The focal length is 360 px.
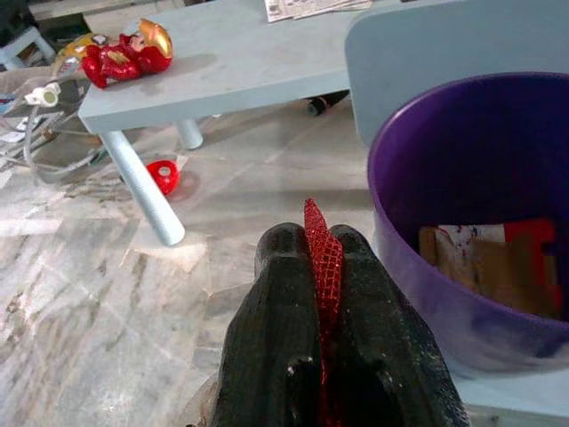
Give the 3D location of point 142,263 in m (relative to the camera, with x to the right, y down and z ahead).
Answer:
(-0.431, 0.153, 1.078)

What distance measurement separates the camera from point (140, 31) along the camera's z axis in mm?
762

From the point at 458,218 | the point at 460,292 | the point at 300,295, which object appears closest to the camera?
the point at 300,295

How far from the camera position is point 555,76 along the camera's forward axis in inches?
14.54

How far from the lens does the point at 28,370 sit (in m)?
0.925

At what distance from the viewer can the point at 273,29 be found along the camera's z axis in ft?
2.796

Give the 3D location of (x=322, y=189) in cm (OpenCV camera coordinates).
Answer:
(11.2, -7.1, 115.3)

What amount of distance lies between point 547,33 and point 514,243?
0.261 meters

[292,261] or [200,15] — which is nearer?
[292,261]

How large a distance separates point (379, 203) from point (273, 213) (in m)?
0.831

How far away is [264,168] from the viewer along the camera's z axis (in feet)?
4.113

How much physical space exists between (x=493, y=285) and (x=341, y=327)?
1.640 ft

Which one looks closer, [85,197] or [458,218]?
[458,218]

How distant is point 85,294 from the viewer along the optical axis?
3.425 feet

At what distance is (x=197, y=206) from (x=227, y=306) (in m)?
0.384

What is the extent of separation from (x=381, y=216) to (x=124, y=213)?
1.123 meters

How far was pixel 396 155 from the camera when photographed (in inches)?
15.73

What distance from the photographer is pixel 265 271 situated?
67 millimetres

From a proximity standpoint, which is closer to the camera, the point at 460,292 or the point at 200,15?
the point at 460,292

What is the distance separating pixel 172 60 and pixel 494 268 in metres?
0.791

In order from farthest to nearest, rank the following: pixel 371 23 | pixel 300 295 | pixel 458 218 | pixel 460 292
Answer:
1. pixel 458 218
2. pixel 371 23
3. pixel 460 292
4. pixel 300 295

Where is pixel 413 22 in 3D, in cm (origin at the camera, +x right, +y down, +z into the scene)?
(15.1, -22.5, 42.9)

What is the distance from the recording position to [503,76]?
382 mm
